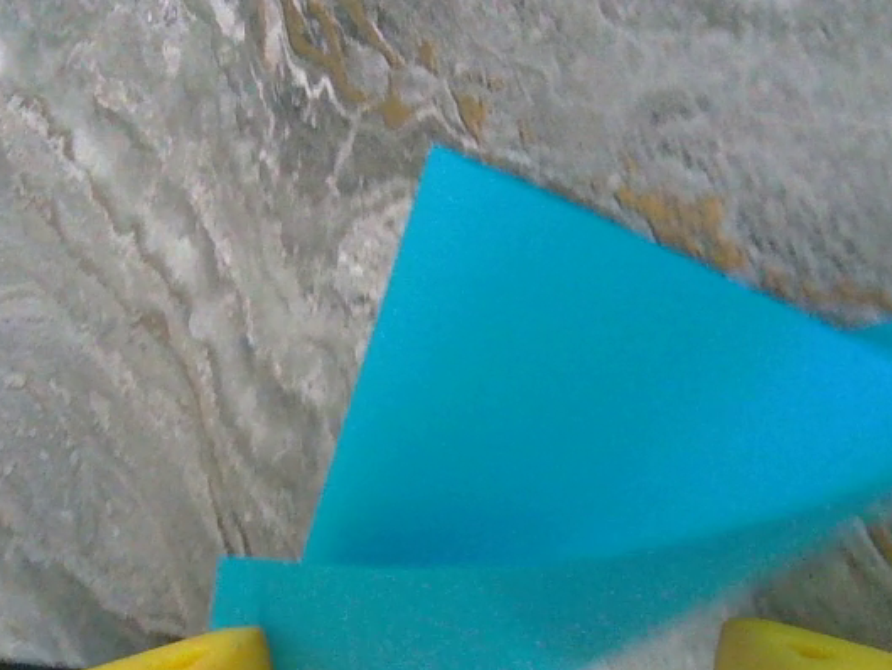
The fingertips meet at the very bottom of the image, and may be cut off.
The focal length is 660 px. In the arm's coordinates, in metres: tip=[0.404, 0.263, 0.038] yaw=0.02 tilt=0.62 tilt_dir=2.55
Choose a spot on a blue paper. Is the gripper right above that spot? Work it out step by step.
Blue paper: at (596, 434)
Where the gripper would land: (514, 639)
Error right in the image ≈ 0.011 m
Error up in the image ≈ 0.030 m
Image right, in the arm's axes = (cos(yaw), sin(yaw)) = (cos(0.02), sin(0.02)) = (1.000, 0.020)
Image up, in the arm's axes = (-sin(yaw), cos(yaw)) = (-0.020, 1.000)
Move = error right × image right + error up × image up = 0.011 × (1.000, 0.020) + 0.030 × (-0.020, 1.000) = (0.010, 0.030) m
Target = tip + move = (0.404, 0.263) + (0.010, 0.030) = (0.414, 0.293) m
Length of the move = √(0.010² + 0.030²) = 0.032 m
Lined up (within 0.02 m)? 0.032 ≥ 0.02, so no
